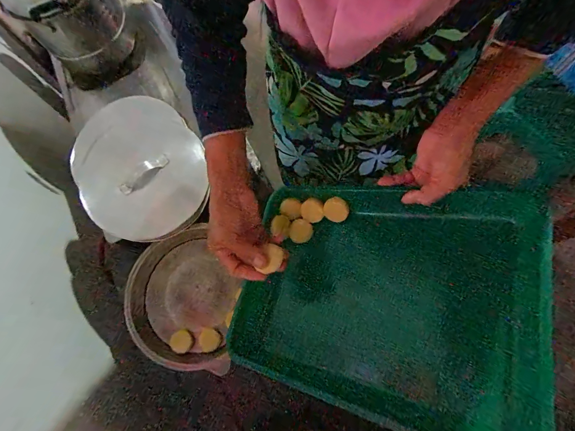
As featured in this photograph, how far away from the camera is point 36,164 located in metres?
0.971

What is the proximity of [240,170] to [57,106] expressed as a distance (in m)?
0.905

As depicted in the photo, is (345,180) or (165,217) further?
(345,180)

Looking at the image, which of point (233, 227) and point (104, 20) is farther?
point (104, 20)

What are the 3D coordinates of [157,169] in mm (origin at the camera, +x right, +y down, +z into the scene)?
(-264, -94, 612)

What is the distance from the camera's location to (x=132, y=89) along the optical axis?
0.815 m

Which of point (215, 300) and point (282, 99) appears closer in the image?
point (282, 99)

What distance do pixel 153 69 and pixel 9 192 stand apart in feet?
2.044

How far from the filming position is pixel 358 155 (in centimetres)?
63.2

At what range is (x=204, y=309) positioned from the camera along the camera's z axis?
599 mm

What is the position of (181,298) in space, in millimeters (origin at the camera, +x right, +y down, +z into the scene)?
(-211, 166, 602)

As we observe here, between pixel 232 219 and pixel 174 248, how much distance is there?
0.927 ft

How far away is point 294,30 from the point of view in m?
0.254

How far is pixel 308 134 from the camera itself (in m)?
0.594

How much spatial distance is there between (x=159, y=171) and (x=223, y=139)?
0.277 metres

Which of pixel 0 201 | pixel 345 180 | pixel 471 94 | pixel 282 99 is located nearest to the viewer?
pixel 471 94

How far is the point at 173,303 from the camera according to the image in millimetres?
596

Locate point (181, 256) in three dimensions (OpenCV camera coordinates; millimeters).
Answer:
(-221, 86, 630)

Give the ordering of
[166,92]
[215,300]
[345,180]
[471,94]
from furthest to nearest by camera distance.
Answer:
[166,92] > [345,180] > [215,300] > [471,94]

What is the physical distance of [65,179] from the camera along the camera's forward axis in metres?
1.081

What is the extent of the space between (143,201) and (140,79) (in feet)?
1.378

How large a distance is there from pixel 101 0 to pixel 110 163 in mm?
423

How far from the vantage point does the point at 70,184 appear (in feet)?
3.569
